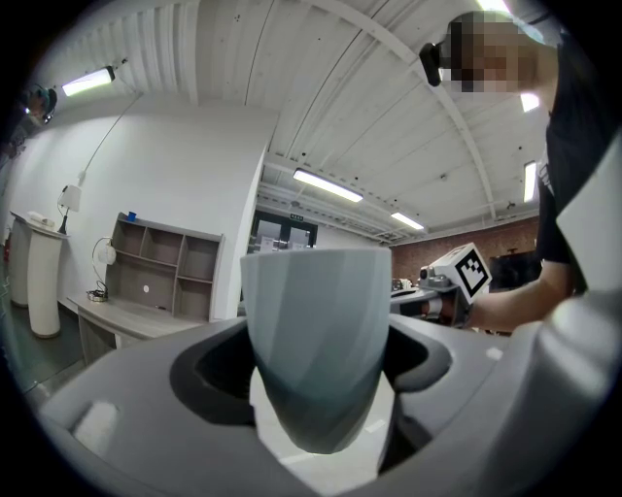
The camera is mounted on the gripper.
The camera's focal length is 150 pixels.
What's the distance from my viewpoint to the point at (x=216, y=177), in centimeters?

Its depth is about 101.8 centimeters.

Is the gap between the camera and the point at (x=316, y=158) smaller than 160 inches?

Yes

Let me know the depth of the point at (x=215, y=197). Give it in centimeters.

Around 100.3 centimeters.

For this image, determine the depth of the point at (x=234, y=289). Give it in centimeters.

Somewhere near 115.7 centimeters.

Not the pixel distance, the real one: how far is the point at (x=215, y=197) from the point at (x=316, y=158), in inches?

They're about 65.8 inches apart.

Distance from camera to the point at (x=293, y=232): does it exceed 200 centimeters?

Yes

